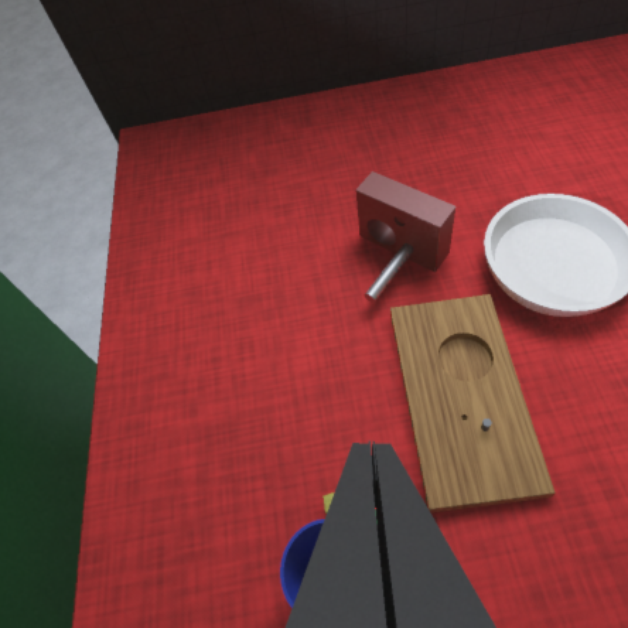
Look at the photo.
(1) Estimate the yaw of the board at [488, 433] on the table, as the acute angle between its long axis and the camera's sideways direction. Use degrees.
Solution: 85
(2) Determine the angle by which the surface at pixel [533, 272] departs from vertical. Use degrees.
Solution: 90
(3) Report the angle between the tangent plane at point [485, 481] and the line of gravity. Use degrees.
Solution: 90
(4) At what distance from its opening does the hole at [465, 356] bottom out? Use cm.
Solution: 1
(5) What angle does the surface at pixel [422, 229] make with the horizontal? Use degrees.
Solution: 90
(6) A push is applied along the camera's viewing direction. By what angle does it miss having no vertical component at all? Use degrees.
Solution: 58
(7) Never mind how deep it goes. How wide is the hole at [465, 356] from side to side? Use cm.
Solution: 4
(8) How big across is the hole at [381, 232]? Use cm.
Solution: 3
